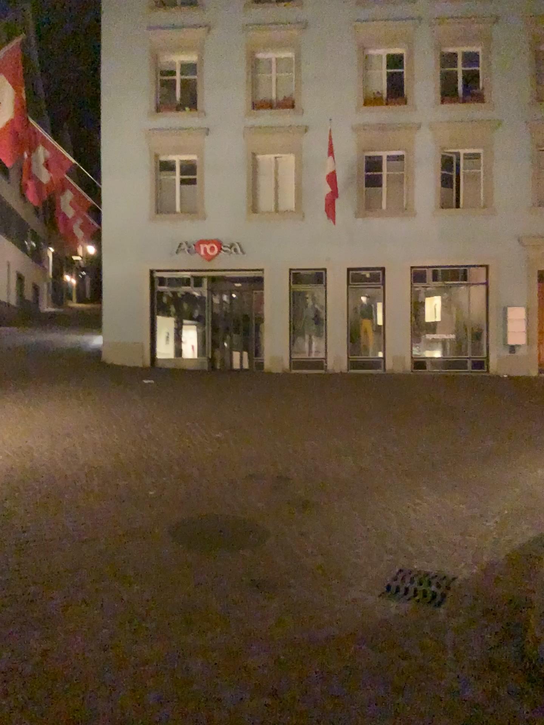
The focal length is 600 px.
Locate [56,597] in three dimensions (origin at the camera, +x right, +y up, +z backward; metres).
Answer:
(-1.14, -1.29, -3.20)

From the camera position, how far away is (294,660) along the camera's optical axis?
107 inches

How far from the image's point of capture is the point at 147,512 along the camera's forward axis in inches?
181

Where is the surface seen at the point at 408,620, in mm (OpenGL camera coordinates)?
(708, -1371, -3109)

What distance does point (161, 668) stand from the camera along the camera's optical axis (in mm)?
2611

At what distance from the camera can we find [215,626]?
2979 millimetres

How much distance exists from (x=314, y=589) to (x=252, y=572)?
409mm

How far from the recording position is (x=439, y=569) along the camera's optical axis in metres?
3.78

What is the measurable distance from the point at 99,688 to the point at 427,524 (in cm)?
278

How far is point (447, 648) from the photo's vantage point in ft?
9.30

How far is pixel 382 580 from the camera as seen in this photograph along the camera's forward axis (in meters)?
3.60

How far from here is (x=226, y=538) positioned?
415 cm

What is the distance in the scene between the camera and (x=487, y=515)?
4.59 metres

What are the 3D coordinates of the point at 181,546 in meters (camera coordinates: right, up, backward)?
(-0.59, -1.26, -3.97)
